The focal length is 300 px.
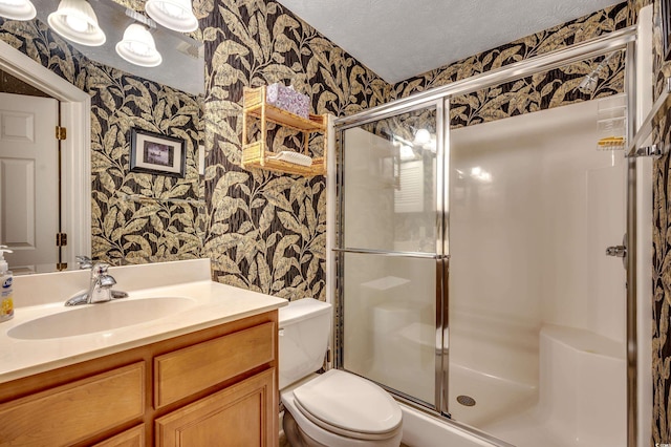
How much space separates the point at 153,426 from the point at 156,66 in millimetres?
1385

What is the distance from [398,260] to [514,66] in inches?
45.7

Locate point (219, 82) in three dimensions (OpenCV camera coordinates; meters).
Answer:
(-0.57, -0.70, 1.50)

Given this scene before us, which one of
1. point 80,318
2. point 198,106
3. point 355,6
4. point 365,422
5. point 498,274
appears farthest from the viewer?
point 498,274

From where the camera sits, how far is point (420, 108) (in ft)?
5.60

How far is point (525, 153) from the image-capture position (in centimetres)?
214

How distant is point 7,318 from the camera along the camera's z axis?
877 mm

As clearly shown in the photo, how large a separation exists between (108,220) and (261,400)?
92 centimetres

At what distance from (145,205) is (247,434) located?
100cm

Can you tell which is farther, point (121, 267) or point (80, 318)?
point (121, 267)

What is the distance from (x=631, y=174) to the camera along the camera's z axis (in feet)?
3.68

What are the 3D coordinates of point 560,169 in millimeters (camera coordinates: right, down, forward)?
(1497, -359, 2027)

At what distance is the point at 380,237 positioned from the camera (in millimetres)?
1983

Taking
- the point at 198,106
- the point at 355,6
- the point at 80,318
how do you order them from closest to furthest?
the point at 80,318 < the point at 198,106 < the point at 355,6

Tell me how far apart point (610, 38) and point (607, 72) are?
0.94m

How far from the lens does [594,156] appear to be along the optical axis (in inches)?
75.0

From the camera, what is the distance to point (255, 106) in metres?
1.53

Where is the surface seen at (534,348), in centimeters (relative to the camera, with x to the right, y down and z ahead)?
(136, 85, 208)

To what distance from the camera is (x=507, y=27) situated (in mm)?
1944

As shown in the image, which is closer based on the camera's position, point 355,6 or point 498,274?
point 355,6

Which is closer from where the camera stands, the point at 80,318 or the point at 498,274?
the point at 80,318

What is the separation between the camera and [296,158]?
160 cm

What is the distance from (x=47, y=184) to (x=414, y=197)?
168 cm
